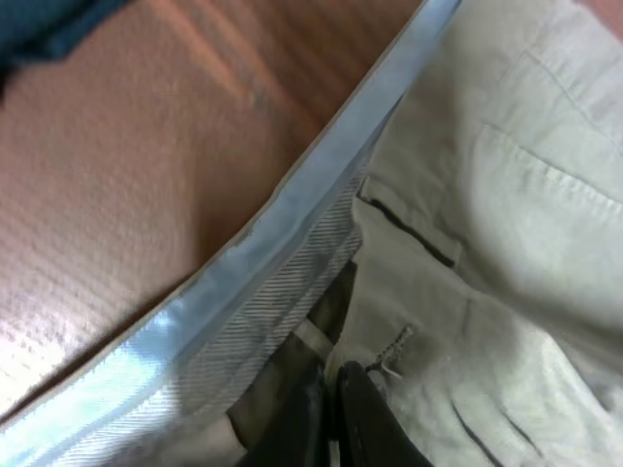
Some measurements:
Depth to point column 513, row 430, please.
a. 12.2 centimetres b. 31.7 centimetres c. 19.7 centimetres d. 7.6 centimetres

c

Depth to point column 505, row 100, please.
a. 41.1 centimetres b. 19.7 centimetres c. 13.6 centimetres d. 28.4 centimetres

b

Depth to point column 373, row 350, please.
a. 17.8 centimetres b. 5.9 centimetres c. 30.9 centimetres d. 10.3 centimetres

a

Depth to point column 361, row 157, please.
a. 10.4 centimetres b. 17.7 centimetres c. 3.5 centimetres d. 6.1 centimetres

b

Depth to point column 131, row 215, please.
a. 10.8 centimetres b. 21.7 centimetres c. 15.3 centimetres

c

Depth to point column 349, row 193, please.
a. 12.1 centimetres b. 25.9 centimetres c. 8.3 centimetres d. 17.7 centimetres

d

